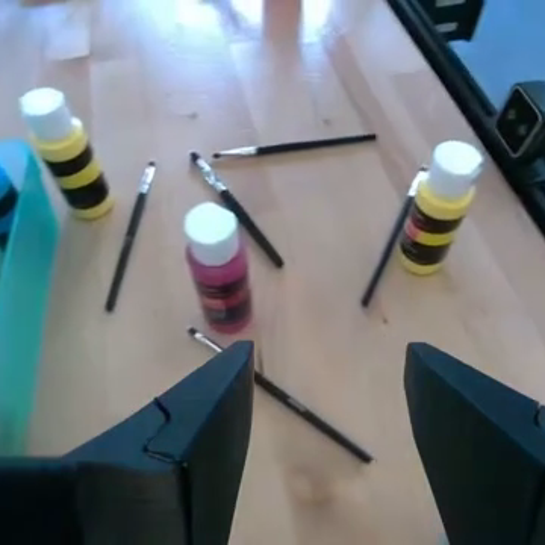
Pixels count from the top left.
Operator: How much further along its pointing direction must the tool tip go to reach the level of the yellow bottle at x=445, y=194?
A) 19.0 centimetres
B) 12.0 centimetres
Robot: A)
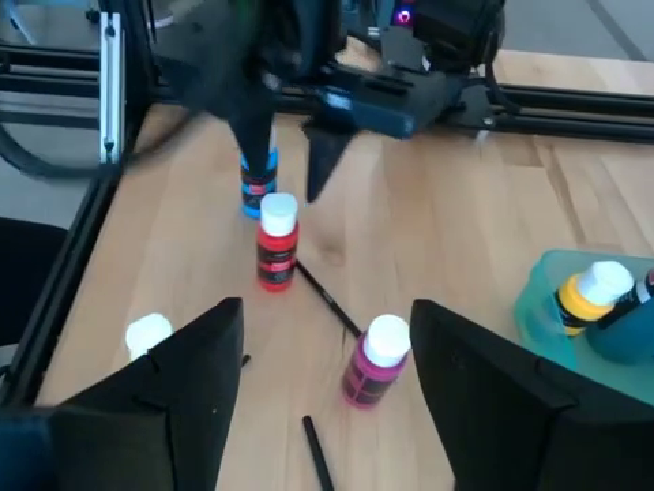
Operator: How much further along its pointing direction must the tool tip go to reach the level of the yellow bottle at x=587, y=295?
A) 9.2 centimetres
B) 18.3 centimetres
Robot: B)
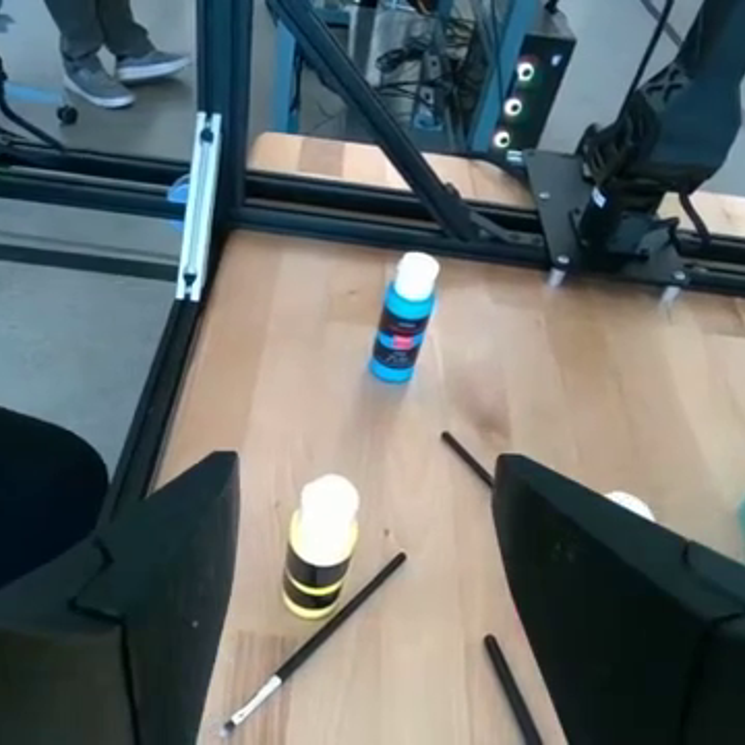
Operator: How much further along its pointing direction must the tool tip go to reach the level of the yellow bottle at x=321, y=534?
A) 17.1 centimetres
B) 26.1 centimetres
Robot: A)
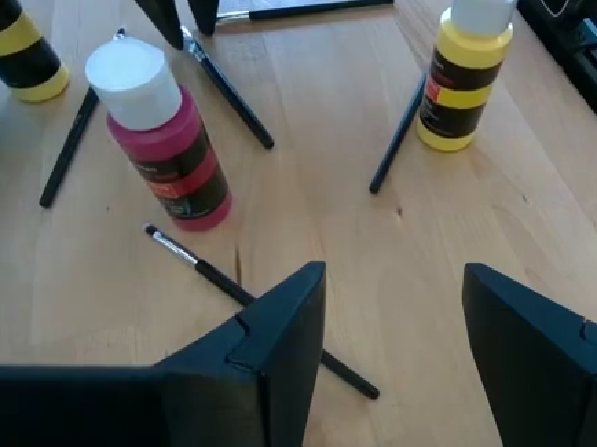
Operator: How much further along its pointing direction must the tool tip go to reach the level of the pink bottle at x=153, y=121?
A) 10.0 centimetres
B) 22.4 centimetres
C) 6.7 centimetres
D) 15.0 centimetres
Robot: C)
